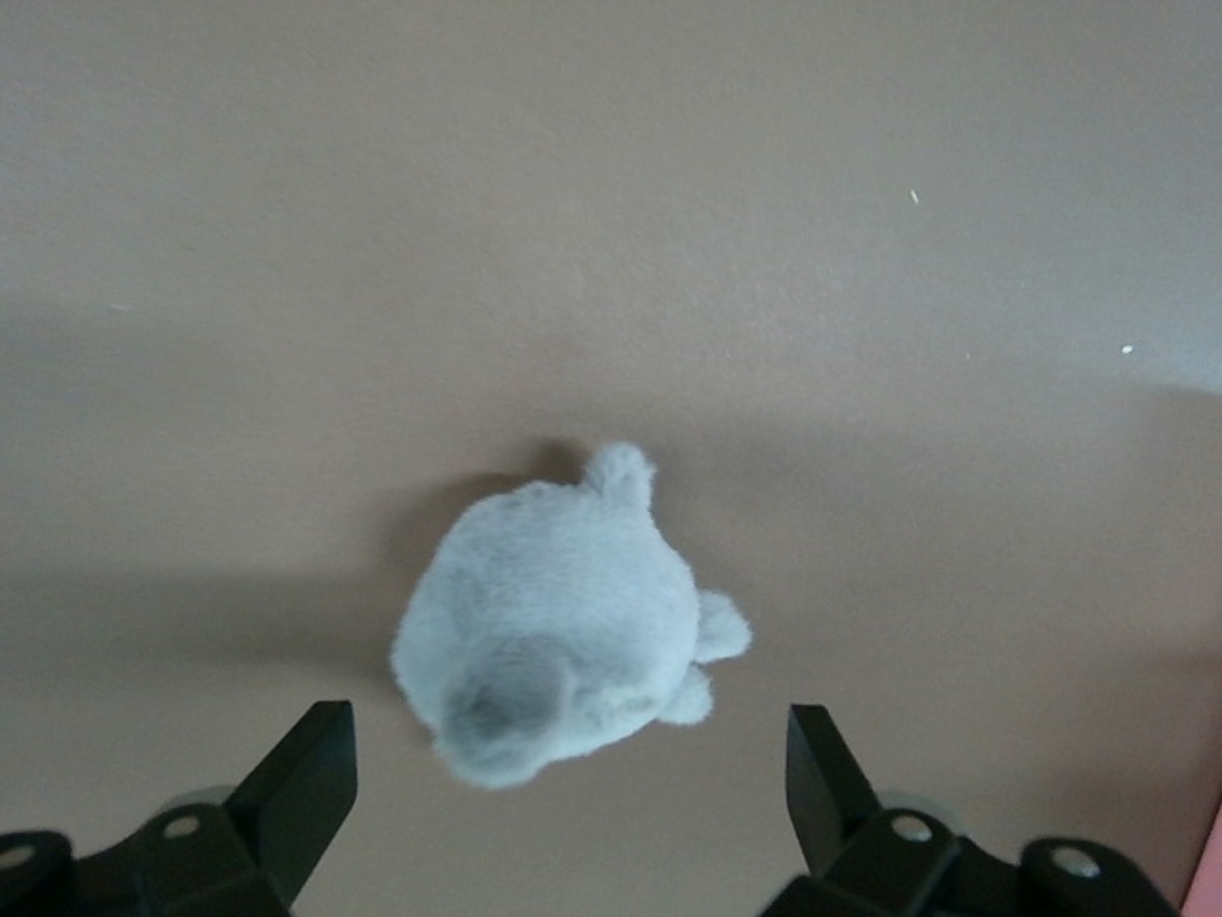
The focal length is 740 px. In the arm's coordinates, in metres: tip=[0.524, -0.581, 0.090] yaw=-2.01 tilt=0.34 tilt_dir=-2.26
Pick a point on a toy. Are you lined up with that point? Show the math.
Toy: pixel (554, 633)
Where the gripper would land: (547, 701)
Offset right in the picture ~ 0.005 m
Offset up in the picture ~ 0.013 m
Picture right, in the arm's axes = (cos(yaw), sin(yaw)) = (cos(-2.01), sin(-2.01)) = (-0.425, -0.905)
Picture up, in the arm's axes = (-sin(yaw), cos(yaw)) = (0.905, -0.425)
Move = offset right * picture right + offset up * picture up = 0.005 * (-0.425, -0.905) + 0.013 * (0.905, -0.425) = (0.010, -0.010) m
Target = tip + move = (0.524, -0.581) + (0.010, -0.010) = (0.534, -0.591) m
Distance to move = sqrt(0.010**2 + (-0.010)**2) = 0.014 m
Lined up (within 0.02 m)? 0.014 < 0.02, so yes
